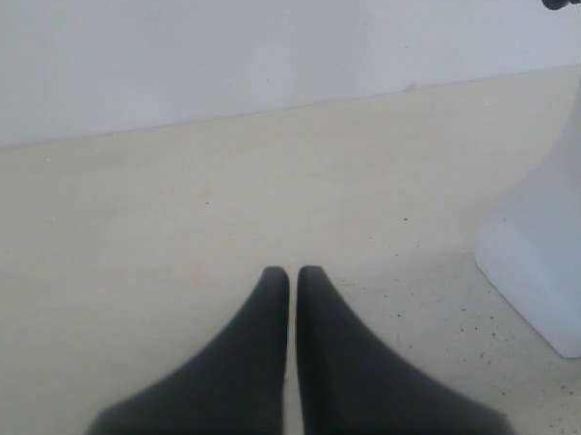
Tell me by how much pixel (495, 16) is farther from the camera than the worktop near (135, 237).
Something like 221 mm.
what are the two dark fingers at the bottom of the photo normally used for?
gripping and picking things up
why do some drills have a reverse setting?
it lets you back screws out or free a stuck bit.
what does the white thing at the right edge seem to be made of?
plastic
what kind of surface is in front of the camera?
a bare, pale beige tabletop
